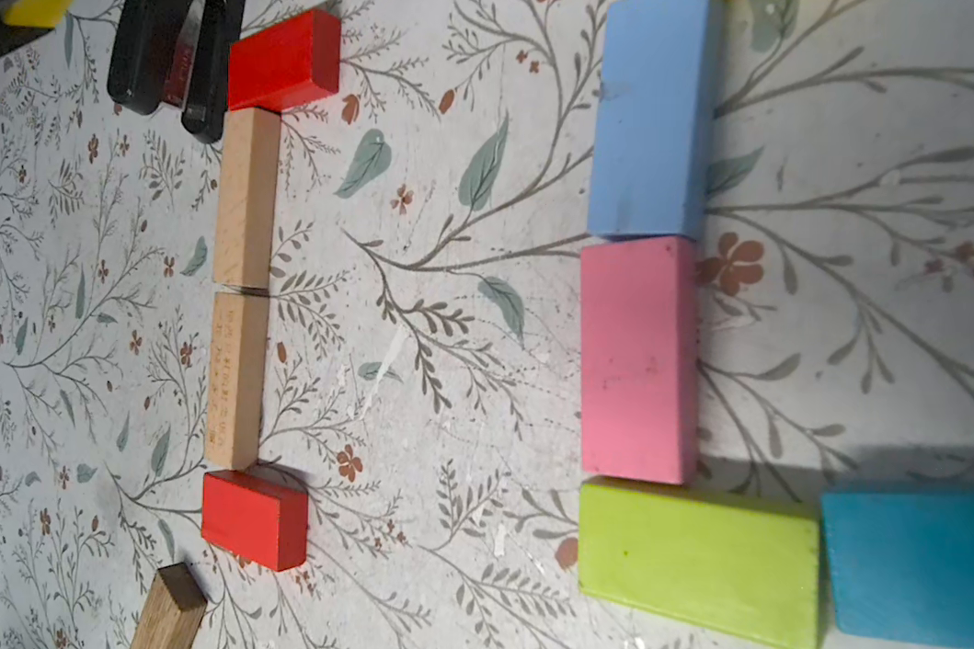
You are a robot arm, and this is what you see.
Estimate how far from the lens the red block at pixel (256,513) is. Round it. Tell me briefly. About 11 inches from the camera.
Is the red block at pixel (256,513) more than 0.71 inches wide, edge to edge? yes
